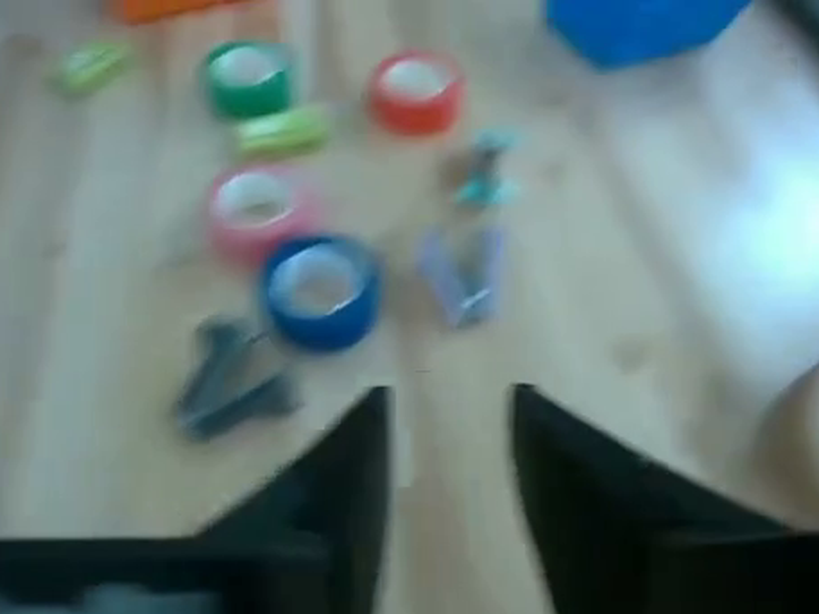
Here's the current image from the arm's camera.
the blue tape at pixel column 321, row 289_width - 60 millimeters
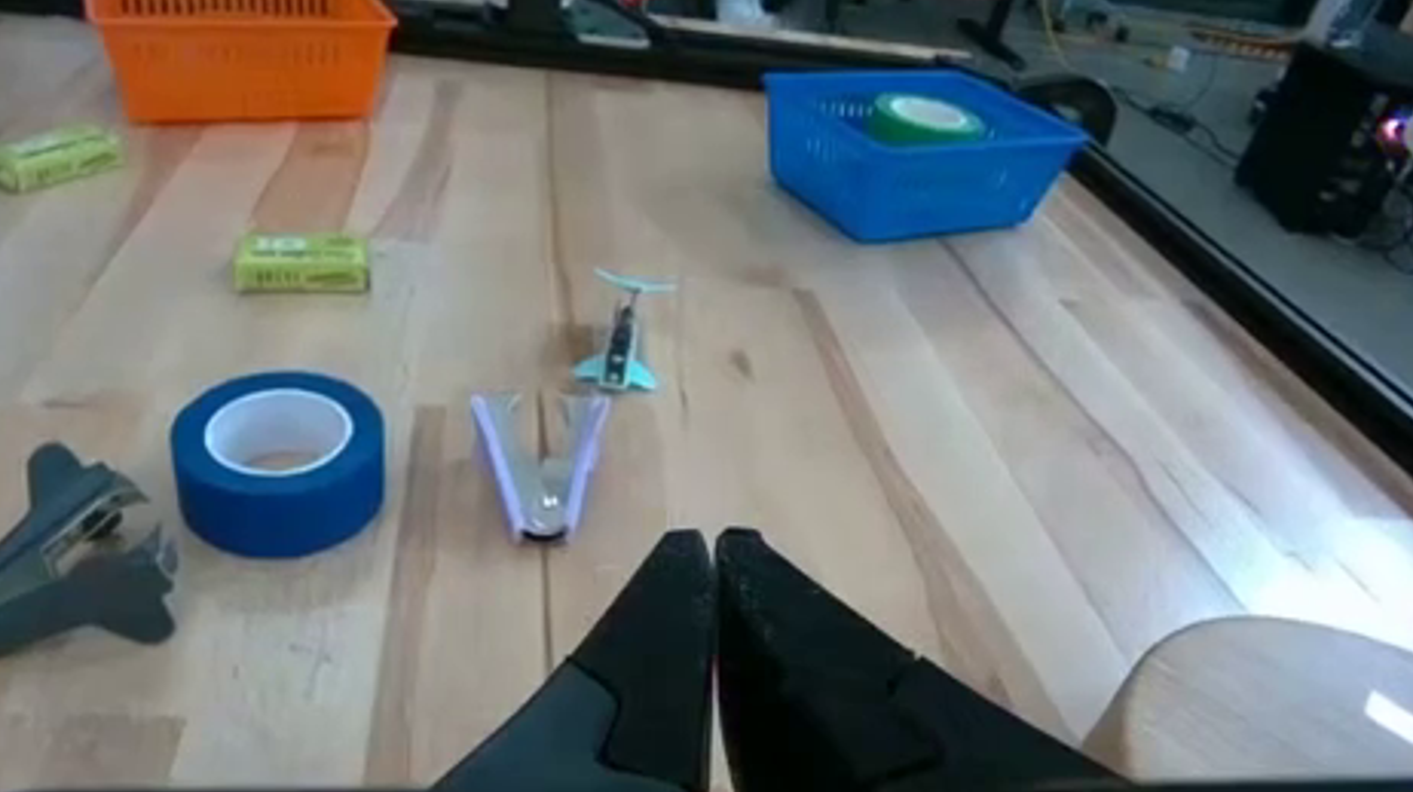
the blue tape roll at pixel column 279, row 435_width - 56 millimeters
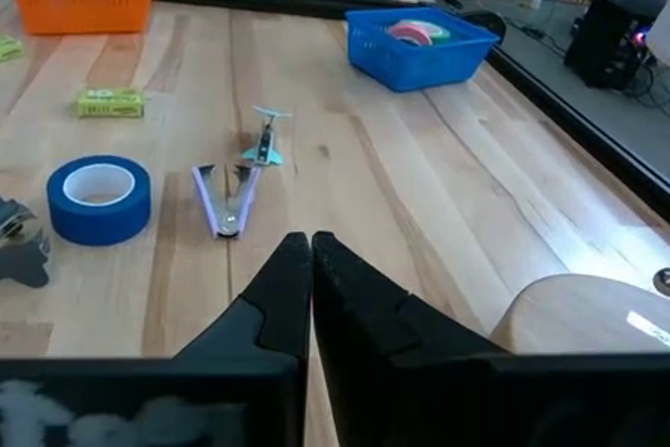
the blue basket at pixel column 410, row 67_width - 161 millimeters
